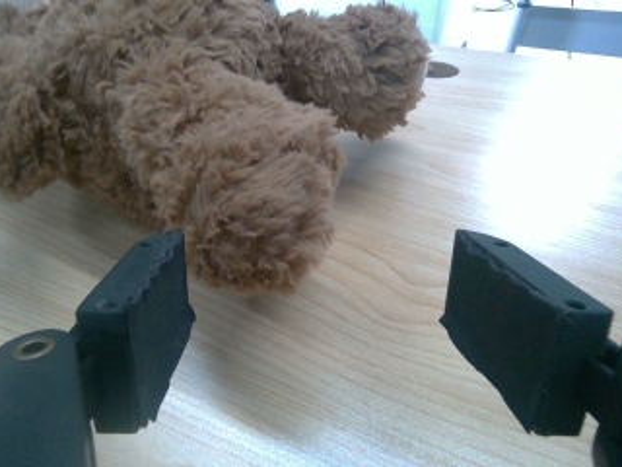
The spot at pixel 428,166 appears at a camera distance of 0.28 metres.
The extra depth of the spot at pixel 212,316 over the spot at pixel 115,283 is 0.11 metres.
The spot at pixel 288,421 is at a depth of 0.15 metres.
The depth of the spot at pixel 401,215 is 0.24 metres.
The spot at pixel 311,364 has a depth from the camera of 0.17 metres.
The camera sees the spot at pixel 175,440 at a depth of 0.14 metres.
